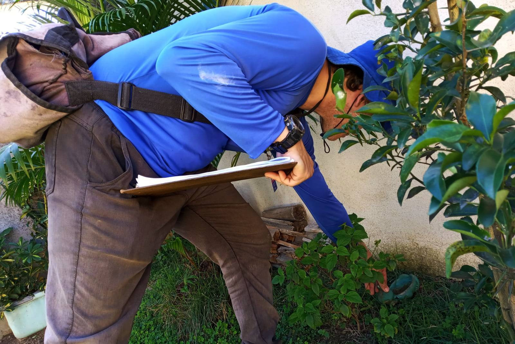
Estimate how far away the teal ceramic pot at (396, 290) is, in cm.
202.1
